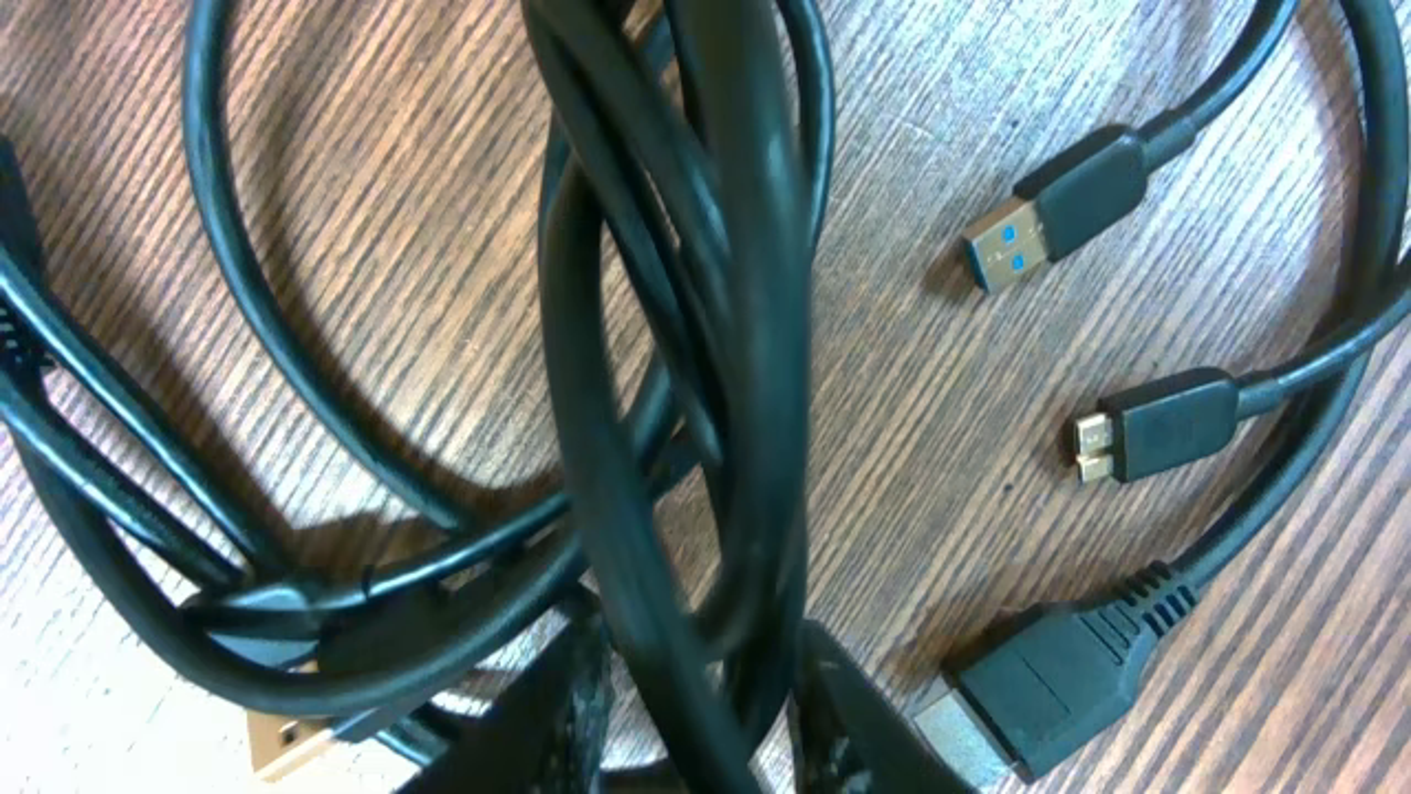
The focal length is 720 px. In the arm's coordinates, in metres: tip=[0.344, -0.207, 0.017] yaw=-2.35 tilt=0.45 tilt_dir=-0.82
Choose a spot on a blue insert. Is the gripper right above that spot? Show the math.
Blue insert: pixel (1008, 234)
Going straight down, the gripper lands at: (699, 652)
Offset right in the picture ≈ 0.052 m
Offset up in the picture ≈ 0.061 m
Picture right, in the arm's axes = (cos(yaw), sin(yaw)) = (cos(-2.35), sin(-2.35)) = (-0.703, -0.711)
Picture up, in the arm's axes = (-sin(yaw), cos(yaw)) = (0.711, -0.703)
Move = offset right × picture right + offset up × picture up = 0.052 × (-0.703, -0.711) + 0.061 × (0.711, -0.703) = (0.007, -0.080) m
Target = tip + move = (0.344, -0.207) + (0.007, -0.080) = (0.351, -0.287) m
Length of the move = √(0.007² + (-0.080)²) = 0.080 m
Lined up (within 0.02 m)? 0.080 ≥ 0.02, so no
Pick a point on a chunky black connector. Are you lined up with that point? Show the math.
Chunky black connector: pixel (1037, 678)
Going straight down, the gripper lands at: (699, 652)
Offset right in the picture ≈ 0.057 m
Offset up in the picture ≈ -0.012 m
Picture right, in the arm's axes = (cos(yaw), sin(yaw)) = (cos(-2.35), sin(-2.35)) = (-0.703, -0.711)
Picture up, in the arm's axes = (-sin(yaw), cos(yaw)) = (0.711, -0.703)
Move = offset right × picture right + offset up × picture up = 0.057 × (-0.703, -0.711) + (-0.012) × (0.711, -0.703) = (-0.049, -0.032) m
Target = tip + move = (0.344, -0.207) + (-0.049, -0.032) = (0.295, -0.239) m
Length of the move = √((-0.049)² + (-0.032)²) = 0.059 m
Lined up (within 0.02 m)? 0.059 ≥ 0.02, so no
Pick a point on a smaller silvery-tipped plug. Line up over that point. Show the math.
Smaller silvery-tipped plug: pixel (1143, 424)
Going straight down, the gripper lands at: (699, 652)
Offset right in the picture ≈ 0.073 m
Offset up in the picture ≈ 0.030 m
Picture right, in the arm's axes = (cos(yaw), sin(yaw)) = (cos(-2.35), sin(-2.35)) = (-0.703, -0.711)
Picture up, in the arm's axes = (-sin(yaw), cos(yaw)) = (0.711, -0.703)
Move = offset right × picture right + offset up × picture up = 0.073 × (-0.703, -0.711) + 0.030 × (0.711, -0.703) = (-0.030, -0.073) m
Target = tip + move = (0.344, -0.207) + (-0.030, -0.073) = (0.314, -0.280) m
Length of the move = √((-0.030)² + (-0.073)²) = 0.079 m
Already lined up (within 0.02 m)? 0.079 ≥ 0.02, so no
